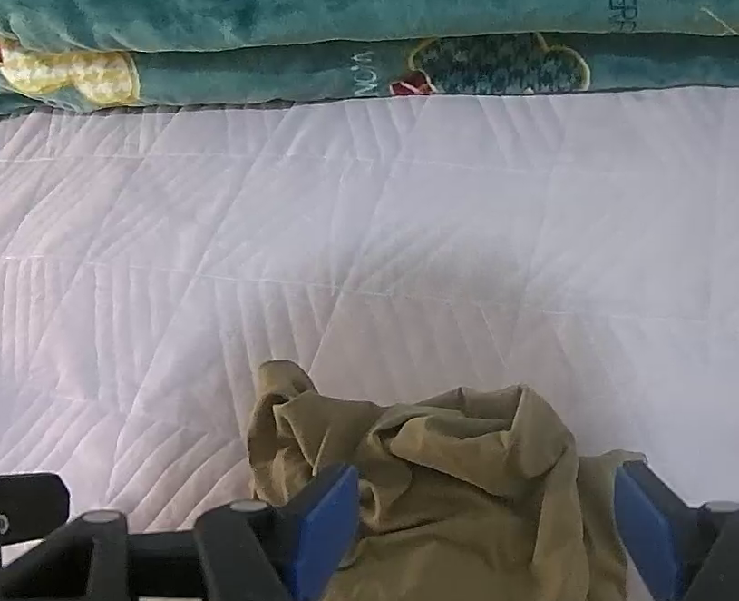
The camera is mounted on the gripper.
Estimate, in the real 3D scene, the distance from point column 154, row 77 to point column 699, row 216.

52 cm

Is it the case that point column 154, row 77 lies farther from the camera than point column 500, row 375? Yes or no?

Yes

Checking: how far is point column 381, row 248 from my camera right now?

52 cm

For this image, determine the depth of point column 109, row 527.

9 cm

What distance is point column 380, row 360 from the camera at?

47 cm

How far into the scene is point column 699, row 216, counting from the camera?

47 cm

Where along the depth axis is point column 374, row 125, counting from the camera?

60 cm

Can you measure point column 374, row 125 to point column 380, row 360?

24 cm

